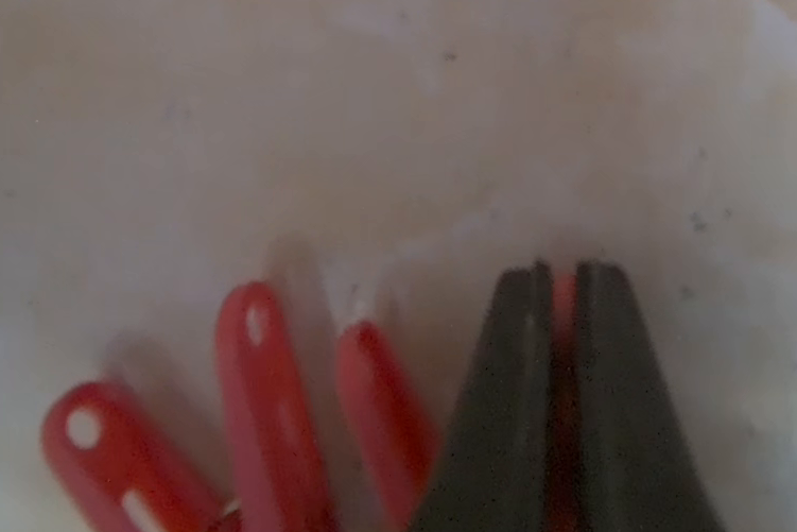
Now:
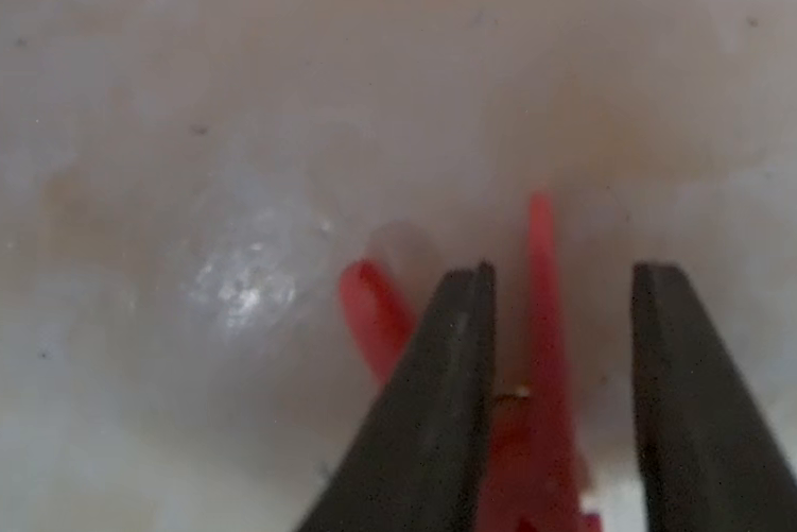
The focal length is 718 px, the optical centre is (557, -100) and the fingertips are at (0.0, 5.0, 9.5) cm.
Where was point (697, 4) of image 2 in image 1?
[390, 49]
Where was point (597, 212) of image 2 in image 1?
[322, 290]
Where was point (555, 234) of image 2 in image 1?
[283, 320]
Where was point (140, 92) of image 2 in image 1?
out of view
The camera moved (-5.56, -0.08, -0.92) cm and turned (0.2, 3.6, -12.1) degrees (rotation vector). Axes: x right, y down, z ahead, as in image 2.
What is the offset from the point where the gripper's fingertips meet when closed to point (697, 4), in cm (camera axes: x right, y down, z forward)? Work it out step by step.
Same point in image 1: (390, 49)
Lens distortion: small
With the camera's turn undone = (390, 49) rotated by (-0.2, -3.6, 12.1) degrees = (313, 10)
Shift in x = 313 - 697 = -384 px
Pixels from centre = 313 - 557 = -244 px
Depth = (focal length · move right - pixels from centre · move ahead) / shift = (718 · (-5.56) - (-244) · (-0.92)) / (-384) = (-3992.08 - 224.48) / (-384) = -4216.56 / (-384) = 11.0 cm
Right of the camera = (x - centre x) · depth / focal length = (697 - 557) · 11.0 / 718 = 2.1 cm
Down from the camera = (y - centre y) · depth / focal length = (4 - (-100)) · 11.0 / 718 = 1.6 cm
Offset = (right, down, depth) - fingertips = (2.1, 1.6, 11.0) - (0.0, 5.0, 9.5) = (2.1, -3.4, 1.5) cm
Between the fingers? no
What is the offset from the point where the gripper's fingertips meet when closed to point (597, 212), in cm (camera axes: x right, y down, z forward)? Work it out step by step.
Same point in image 1: (322, 290)
Lens distortion: small
With the camera's turn undone = (322, 290) rotated by (-0.2, -3.6, 12.1) degrees = (191, 239)
Shift in x = 191 - 597 = -406 px
Pixels from centre = 191 - 557 = -366 px
Depth = (focal length · move right - pixels from centre · move ahead) / shift = (718 · (-5.56) - (-366) · (-0.92)) / (-406) = (-3992.08 - 336.72) / (-406) = -4328.8 / (-406) = 10.7 cm
Right of the camera ≈ 0.6 cm
Down from the camera ≈ 4.4 cm
Offset = (right, down, depth) - fingertips = (0.6, 4.4, 10.7) - (0.0, 5.0, 9.5) = (0.6, -0.6, 1.2) cm
Between the fingers? maybe
